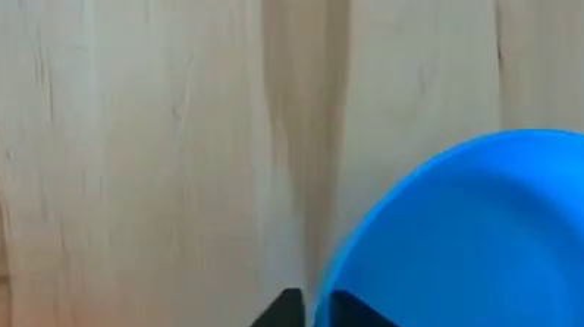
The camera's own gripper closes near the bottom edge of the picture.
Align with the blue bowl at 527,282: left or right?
right
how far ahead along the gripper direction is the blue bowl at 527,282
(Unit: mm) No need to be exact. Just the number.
21
